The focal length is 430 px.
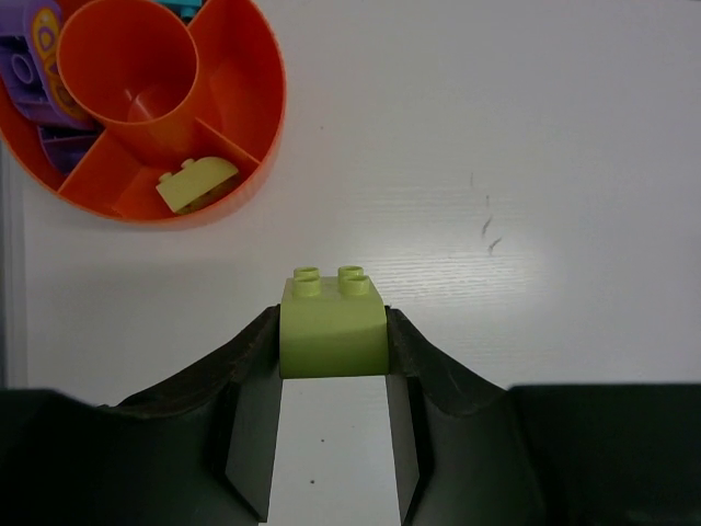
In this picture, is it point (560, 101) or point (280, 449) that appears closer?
point (280, 449)

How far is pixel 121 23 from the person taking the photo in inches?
8.46

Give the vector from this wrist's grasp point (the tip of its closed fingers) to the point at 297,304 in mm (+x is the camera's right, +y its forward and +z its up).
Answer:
(-12, -11, 5)

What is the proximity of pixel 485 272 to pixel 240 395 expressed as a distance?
30.9 cm

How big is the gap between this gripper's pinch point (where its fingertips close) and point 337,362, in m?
0.02

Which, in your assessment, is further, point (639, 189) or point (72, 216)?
point (639, 189)

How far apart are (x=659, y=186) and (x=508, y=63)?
0.609ft

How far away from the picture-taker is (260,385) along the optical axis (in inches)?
3.99

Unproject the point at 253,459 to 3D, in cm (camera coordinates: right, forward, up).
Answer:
(-2.3, 9.6, -4.4)

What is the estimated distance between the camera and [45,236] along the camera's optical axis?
29.8 cm

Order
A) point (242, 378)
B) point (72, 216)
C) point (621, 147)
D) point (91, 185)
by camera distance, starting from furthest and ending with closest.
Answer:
point (621, 147)
point (72, 216)
point (91, 185)
point (242, 378)

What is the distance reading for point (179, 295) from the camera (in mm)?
315

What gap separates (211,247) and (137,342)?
0.284 ft

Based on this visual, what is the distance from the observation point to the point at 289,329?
0.13m

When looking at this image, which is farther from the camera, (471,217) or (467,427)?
(471,217)

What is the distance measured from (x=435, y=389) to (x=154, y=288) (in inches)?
11.20

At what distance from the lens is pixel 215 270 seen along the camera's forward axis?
12.60 inches

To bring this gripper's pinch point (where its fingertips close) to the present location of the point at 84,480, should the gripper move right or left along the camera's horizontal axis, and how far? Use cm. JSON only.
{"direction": "left", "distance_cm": 2.0}

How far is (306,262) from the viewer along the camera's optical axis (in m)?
0.33

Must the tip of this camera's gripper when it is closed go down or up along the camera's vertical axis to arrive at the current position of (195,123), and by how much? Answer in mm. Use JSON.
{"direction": "up", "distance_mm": 94}

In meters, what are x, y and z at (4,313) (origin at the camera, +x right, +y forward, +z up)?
(-0.243, 0.295, -0.035)

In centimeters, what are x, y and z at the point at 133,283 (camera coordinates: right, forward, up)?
(-16.0, 30.9, -1.4)

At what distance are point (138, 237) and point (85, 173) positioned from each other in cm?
9.1

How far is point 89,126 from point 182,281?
0.12 metres

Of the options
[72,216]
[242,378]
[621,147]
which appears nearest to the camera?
[242,378]

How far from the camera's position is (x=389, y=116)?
13.70 inches

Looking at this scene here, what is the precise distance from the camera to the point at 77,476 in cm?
4.1
